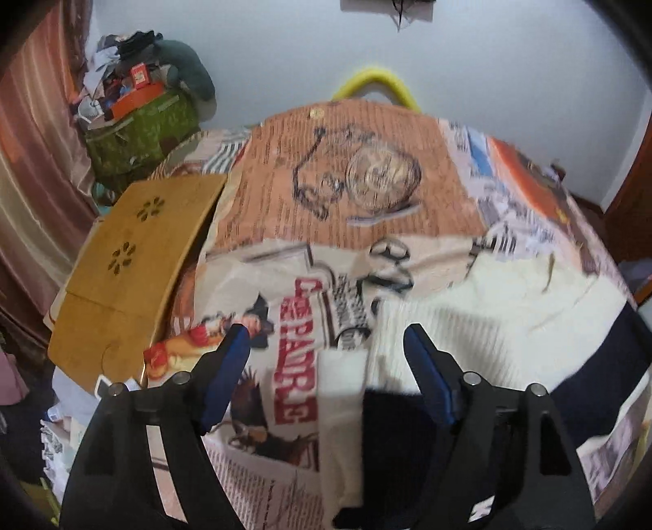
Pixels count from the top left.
In this image, the depth of point (304, 219) is roughly 36.2 cm.
Comparing how far point (498, 146) and point (143, 316) are from the camera, the farther is point (498, 146).
The photo places point (448, 77) at a depth of 86.6 cm.
Seen from the camera, point (190, 178) lies at a depth of 49.9 cm.
Point (118, 296) is at a depth of 32.0 cm.
As far as I can tell, point (302, 303) is 28.1 cm from the camera.
The vector from point (304, 219) to point (448, 77) has a length of 116.2 cm.
